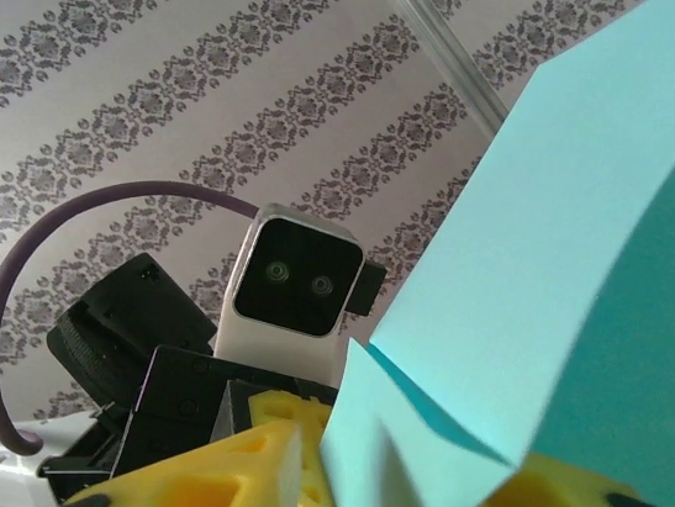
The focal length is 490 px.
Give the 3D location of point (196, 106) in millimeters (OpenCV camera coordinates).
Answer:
(-207, -217, 727)

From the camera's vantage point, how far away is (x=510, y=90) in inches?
29.99

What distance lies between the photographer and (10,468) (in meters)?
0.282

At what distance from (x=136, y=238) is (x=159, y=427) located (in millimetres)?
584

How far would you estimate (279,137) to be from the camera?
750 mm

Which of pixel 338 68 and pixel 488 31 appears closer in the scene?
pixel 488 31

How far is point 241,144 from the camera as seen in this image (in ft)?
2.420

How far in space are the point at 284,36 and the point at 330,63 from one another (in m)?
0.080

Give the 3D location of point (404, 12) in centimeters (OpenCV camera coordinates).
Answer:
(10.9, -39.3, 79.2)

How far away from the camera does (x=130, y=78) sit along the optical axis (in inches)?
27.96

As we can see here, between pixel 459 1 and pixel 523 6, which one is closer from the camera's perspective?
pixel 523 6

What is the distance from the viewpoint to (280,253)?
183mm

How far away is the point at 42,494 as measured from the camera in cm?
27.3

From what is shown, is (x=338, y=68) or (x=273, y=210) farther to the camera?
(x=338, y=68)

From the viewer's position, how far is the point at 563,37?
61.8 centimetres

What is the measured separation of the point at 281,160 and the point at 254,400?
626 millimetres

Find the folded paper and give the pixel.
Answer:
[604, 207]

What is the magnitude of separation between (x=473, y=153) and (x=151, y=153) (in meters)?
0.511
